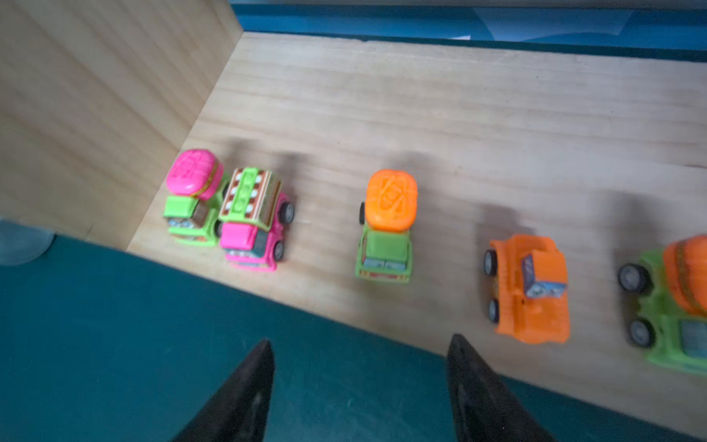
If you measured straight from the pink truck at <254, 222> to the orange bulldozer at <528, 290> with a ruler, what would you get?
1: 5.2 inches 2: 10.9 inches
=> 1
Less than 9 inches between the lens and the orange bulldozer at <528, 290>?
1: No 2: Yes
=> 2
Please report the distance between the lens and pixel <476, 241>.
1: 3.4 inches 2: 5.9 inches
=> 2
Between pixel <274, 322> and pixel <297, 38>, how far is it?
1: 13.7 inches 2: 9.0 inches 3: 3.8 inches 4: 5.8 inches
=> 2
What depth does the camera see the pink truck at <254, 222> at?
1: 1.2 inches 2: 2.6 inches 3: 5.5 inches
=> 3
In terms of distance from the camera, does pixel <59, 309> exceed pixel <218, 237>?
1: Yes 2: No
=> 1
